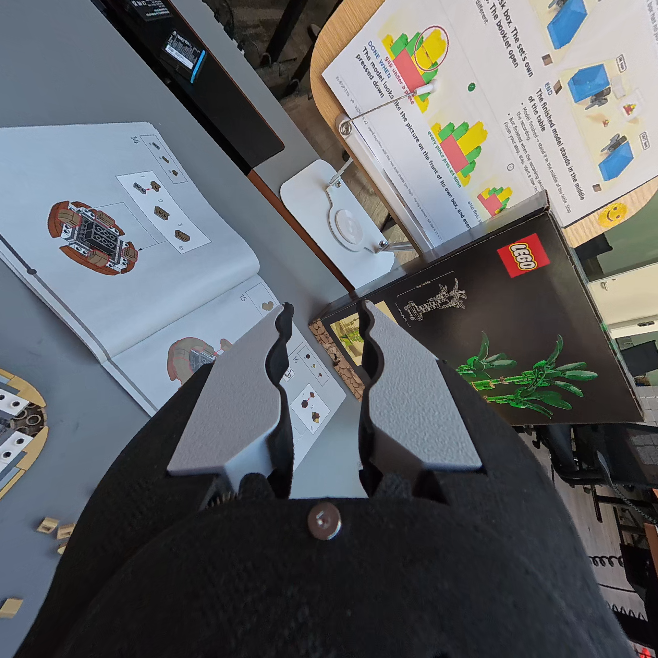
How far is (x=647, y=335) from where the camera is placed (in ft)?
13.377

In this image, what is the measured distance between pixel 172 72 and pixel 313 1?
3.013 meters

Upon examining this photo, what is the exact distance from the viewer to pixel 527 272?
0.665ft

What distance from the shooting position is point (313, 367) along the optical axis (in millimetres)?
350

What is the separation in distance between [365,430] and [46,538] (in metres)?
0.241

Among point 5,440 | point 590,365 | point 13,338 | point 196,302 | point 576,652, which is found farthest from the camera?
point 196,302

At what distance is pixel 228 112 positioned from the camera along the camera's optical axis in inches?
14.67

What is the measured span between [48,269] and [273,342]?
22.5 centimetres

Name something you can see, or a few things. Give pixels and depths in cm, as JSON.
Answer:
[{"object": "black set box", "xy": [498, 338], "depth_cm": 24.1}, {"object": "open instruction booklet", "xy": [142, 256], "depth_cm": 25.0}, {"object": "stand", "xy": [310, 190], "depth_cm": 43.6}]

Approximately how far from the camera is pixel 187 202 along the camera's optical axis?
299mm

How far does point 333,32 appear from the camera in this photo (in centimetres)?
26.0

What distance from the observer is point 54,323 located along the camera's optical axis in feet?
0.676

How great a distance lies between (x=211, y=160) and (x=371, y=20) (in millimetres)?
213

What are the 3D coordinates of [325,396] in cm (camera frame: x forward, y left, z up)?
(35.1, 0.4, -8.6)

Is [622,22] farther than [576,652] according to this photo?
Yes

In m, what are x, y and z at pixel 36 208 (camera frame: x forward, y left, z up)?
(0.216, 0.229, 0.095)

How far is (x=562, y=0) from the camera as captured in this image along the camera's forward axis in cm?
22.5

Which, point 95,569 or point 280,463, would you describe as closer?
point 95,569
